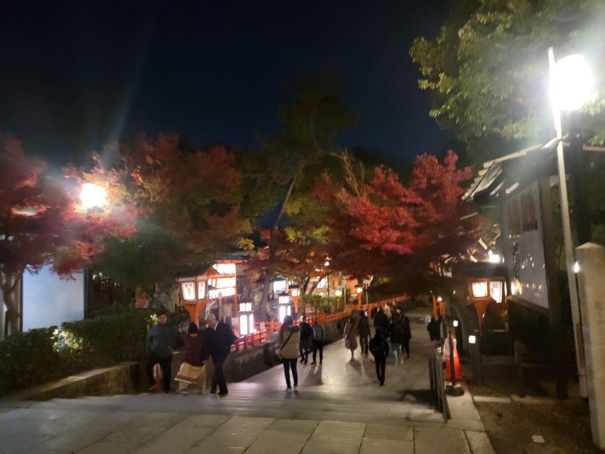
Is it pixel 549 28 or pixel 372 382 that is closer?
pixel 549 28

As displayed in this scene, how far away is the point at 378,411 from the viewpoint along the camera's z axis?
20.9ft

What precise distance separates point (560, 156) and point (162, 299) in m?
14.2

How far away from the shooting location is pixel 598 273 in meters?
4.96

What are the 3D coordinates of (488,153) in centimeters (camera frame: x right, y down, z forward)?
(497, -195, 1198)

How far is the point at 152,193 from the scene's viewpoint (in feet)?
46.7

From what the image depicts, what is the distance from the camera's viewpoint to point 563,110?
7344mm

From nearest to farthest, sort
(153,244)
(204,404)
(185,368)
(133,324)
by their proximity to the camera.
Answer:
1. (204,404)
2. (185,368)
3. (133,324)
4. (153,244)

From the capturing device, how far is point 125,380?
9992mm

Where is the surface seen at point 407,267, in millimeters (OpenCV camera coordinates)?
(2746, 1058, 11664)

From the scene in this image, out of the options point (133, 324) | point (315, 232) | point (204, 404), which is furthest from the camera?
point (315, 232)

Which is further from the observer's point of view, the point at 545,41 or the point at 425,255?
the point at 425,255

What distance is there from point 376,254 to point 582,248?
706 centimetres

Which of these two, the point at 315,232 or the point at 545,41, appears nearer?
the point at 545,41

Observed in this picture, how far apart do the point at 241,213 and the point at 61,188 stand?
634 inches

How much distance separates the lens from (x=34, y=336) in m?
8.51

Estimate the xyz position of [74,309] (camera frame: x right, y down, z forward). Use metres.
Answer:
(-7.75, 2.82, 15.25)

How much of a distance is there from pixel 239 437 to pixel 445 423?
8.38 feet

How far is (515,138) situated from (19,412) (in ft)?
36.2

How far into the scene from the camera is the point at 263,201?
85.0 ft

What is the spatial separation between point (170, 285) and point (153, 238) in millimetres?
2567

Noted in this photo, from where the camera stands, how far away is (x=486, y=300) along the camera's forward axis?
13445mm

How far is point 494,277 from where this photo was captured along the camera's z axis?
1305 cm
